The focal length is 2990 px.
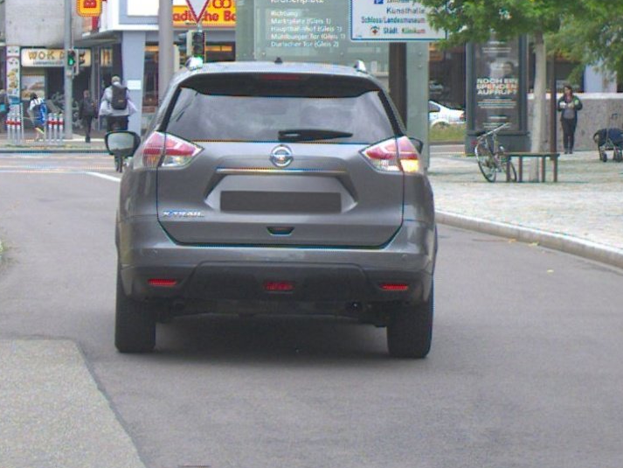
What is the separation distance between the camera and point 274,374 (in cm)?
1613

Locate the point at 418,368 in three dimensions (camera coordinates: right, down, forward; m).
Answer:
(0.59, 0.74, 16.79)

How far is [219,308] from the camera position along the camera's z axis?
1634 centimetres

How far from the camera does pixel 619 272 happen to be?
2606cm

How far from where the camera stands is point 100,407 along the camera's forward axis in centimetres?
1427

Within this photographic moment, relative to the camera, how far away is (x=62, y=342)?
61.2ft

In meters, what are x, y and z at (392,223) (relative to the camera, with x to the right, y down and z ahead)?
(0.43, -0.05, 16.01)

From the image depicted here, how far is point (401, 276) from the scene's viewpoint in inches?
629

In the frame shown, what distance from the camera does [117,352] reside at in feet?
57.1

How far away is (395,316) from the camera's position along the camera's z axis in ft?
54.6

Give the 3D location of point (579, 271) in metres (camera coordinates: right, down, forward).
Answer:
(2.31, 0.32, 26.04)

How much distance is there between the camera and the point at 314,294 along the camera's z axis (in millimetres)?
16052

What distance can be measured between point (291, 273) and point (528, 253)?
13.0 metres

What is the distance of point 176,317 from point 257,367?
0.52 metres
